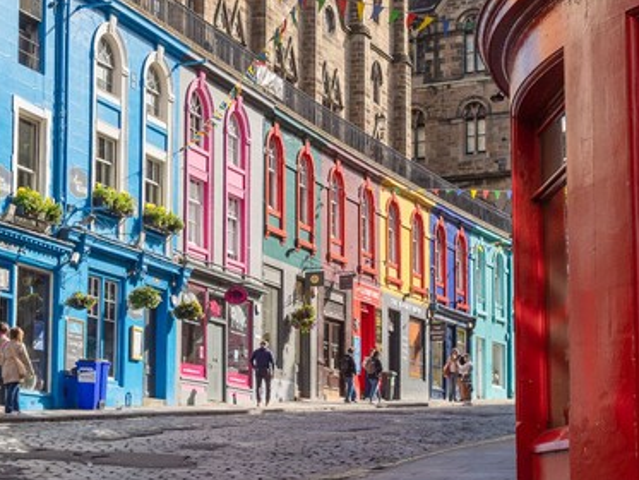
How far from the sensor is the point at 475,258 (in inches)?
2451

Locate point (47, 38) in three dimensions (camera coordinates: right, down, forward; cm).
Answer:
(-565, -418, 3145)

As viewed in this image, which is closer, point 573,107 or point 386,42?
point 573,107

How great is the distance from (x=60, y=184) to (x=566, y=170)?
69.4 ft

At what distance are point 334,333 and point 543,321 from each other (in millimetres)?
33887

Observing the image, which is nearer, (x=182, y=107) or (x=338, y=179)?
(x=182, y=107)

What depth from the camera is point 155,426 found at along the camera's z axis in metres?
22.8

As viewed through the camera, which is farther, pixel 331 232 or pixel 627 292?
pixel 331 232

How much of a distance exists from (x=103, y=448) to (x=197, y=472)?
8.17ft

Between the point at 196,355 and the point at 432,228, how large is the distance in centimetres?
2103

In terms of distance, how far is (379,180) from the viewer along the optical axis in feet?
169

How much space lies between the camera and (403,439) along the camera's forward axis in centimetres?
2214

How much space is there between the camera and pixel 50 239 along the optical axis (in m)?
30.2

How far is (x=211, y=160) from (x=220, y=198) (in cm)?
102

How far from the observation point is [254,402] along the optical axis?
130 feet

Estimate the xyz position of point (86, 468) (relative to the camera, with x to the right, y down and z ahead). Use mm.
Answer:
(-2375, 2332, 15428)

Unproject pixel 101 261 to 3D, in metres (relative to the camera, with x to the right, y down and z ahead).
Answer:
(-4.71, 0.46, 32.82)

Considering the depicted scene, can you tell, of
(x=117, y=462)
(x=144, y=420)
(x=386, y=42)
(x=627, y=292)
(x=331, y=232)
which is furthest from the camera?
(x=386, y=42)

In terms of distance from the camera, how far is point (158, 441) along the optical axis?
19353mm

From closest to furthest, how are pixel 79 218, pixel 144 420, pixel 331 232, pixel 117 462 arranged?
pixel 117 462 < pixel 144 420 < pixel 79 218 < pixel 331 232

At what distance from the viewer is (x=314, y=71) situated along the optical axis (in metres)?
51.0

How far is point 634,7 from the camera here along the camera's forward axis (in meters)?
9.89

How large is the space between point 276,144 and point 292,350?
5902mm
